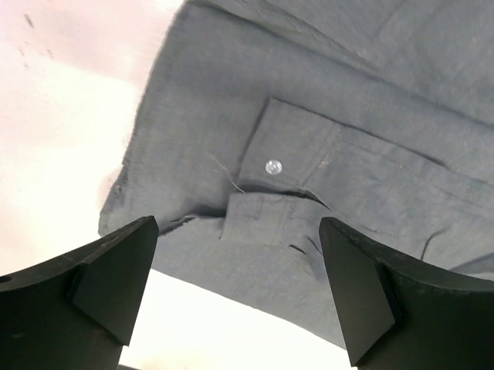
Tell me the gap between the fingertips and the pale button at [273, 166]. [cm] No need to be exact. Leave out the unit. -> 8
